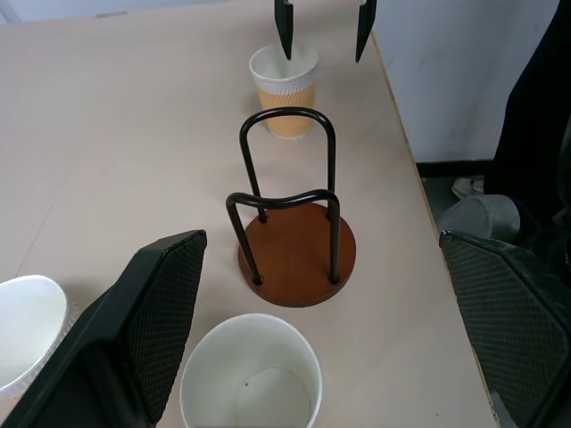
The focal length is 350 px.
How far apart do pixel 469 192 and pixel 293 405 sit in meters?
1.270

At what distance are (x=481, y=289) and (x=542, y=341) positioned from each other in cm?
2.1

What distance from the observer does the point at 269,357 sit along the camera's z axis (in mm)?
237

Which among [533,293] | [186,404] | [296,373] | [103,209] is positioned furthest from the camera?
[103,209]

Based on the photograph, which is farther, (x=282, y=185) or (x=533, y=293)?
(x=282, y=185)

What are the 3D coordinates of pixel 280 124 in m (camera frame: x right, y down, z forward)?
(-0.006, -0.105, 0.402)

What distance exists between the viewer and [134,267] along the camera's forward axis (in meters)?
0.072

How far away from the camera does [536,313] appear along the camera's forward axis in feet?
0.211

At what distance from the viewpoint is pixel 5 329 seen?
233mm

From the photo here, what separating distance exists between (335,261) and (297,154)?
0.167 meters

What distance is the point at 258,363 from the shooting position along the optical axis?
24.4 centimetres

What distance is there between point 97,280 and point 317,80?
1.165 feet

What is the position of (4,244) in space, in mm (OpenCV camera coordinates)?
(-294, 30, 362)

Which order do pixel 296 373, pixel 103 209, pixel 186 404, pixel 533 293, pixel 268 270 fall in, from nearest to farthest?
pixel 533 293
pixel 186 404
pixel 296 373
pixel 268 270
pixel 103 209

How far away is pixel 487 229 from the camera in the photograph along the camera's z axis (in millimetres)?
446

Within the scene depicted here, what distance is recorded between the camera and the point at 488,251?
0.261 ft

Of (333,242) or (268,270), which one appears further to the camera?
(268,270)

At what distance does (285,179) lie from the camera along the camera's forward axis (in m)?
0.374

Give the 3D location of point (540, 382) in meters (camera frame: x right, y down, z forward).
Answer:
(0.047, 0.031, 0.064)

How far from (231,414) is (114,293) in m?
0.208

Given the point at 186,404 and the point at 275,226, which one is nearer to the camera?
the point at 186,404

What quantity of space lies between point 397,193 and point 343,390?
0.190m

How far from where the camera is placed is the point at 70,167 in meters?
0.421
